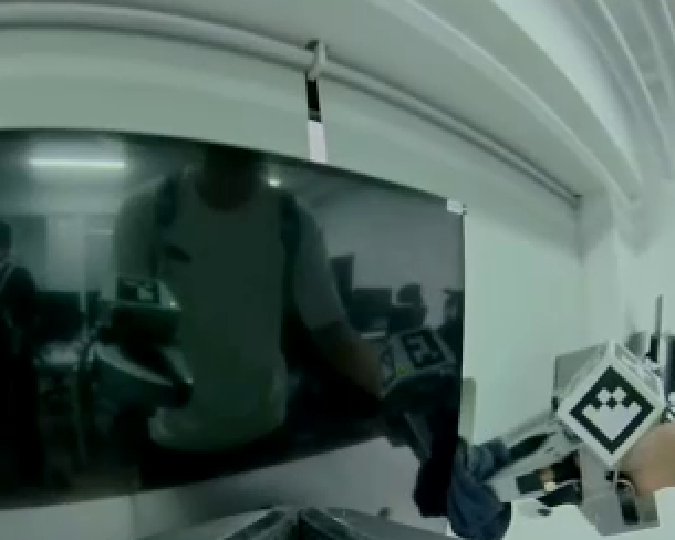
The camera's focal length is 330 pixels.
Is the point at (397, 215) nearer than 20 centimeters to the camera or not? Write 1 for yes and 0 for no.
0
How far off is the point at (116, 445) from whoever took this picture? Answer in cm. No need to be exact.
That's 13 centimeters.
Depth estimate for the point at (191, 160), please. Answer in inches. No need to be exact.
7 inches from the camera.
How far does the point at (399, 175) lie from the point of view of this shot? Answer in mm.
Around 938 millimeters.
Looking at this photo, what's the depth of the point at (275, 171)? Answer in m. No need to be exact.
0.21 meters, roughly.
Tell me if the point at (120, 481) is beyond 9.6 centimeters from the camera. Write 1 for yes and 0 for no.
1
